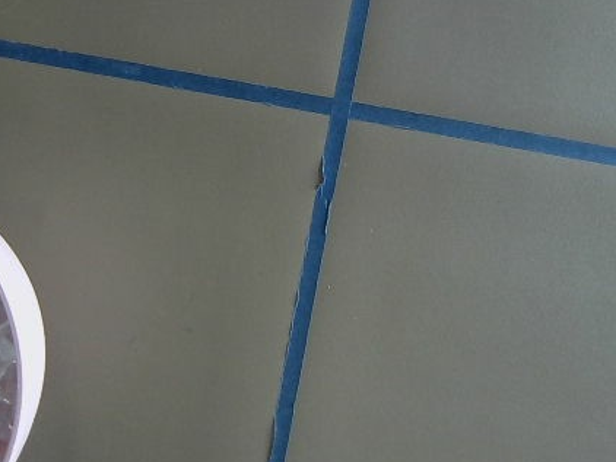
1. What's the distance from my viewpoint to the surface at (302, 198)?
It's 0.384 m away.
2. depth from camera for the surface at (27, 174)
Estimated at 0.387 m.
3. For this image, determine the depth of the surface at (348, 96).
0.379 m, roughly.
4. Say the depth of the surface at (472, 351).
Approximately 0.388 m.
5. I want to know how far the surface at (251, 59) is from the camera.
The depth is 0.379 m.
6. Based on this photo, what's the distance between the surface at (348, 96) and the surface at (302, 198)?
0.064 m or so.
